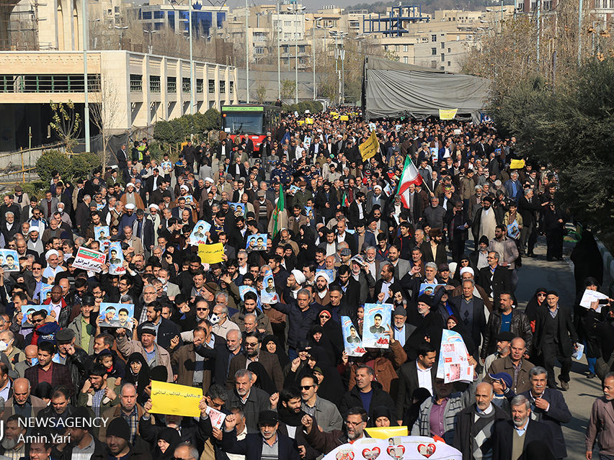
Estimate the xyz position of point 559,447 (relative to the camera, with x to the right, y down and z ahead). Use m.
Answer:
(1.86, 1.61, 7.20)

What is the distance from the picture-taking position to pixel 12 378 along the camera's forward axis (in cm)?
880

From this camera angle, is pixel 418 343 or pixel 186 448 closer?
pixel 186 448

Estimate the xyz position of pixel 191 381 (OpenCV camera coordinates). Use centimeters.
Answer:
(-109, 143, 912)

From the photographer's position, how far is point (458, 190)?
20889 mm

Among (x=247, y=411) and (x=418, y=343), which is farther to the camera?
(x=418, y=343)

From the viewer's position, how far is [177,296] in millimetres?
10826

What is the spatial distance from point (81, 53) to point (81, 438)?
148ft

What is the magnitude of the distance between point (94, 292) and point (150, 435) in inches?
162

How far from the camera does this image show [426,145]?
1309 inches

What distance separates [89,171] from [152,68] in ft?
101

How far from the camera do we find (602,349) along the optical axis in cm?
1068

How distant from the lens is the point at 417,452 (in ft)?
21.4

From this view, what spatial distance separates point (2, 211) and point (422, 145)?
18.1 metres

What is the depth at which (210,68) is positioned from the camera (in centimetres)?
7611

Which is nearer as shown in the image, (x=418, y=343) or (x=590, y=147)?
(x=418, y=343)

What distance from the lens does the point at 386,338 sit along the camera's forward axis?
9.17 metres

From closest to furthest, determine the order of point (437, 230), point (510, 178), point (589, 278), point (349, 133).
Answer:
point (589, 278)
point (437, 230)
point (510, 178)
point (349, 133)

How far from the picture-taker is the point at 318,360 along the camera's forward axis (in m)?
8.69

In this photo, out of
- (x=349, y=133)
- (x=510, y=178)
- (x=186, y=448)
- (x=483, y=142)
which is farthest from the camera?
(x=349, y=133)

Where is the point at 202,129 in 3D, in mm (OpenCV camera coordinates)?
(-5496, -5324, 51211)

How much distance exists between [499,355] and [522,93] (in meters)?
30.7

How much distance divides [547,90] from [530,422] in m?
24.7
